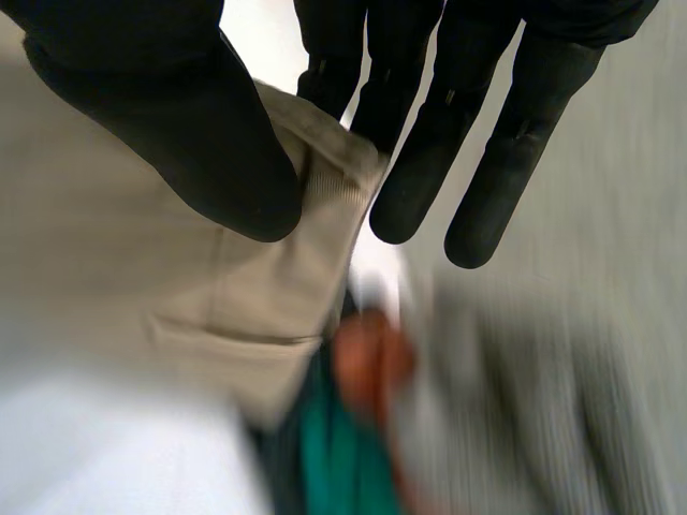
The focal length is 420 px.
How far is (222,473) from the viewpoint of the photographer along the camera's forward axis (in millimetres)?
242

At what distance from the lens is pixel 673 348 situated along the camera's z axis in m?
0.558

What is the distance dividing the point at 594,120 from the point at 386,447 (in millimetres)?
515

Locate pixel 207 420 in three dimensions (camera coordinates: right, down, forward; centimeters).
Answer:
(-7.7, 9.6, 24.4)

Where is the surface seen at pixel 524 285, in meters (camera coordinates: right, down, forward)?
(0.270, 0.047, 0.617)

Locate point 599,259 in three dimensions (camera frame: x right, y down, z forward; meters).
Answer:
(0.353, 0.007, 0.571)

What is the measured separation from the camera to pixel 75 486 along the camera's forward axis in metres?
0.177

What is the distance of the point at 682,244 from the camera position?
20.92 inches

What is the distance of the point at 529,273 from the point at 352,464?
470 mm

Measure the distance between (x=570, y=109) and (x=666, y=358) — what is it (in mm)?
358

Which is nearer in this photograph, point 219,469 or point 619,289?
point 219,469

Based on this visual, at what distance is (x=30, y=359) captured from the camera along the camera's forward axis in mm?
178

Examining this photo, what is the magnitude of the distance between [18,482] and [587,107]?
646 millimetres

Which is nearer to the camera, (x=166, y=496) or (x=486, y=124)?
(x=166, y=496)

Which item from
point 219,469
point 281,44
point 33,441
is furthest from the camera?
point 281,44

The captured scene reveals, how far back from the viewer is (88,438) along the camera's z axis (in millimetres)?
187

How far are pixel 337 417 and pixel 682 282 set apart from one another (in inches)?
21.06

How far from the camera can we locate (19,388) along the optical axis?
171mm

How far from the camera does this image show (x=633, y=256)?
0.555 metres

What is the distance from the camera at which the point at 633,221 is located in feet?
1.793

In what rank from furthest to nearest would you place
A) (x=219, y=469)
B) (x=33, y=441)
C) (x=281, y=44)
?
(x=281, y=44)
(x=219, y=469)
(x=33, y=441)

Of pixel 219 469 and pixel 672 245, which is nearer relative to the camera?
pixel 219 469

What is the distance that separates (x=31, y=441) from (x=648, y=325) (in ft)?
2.197
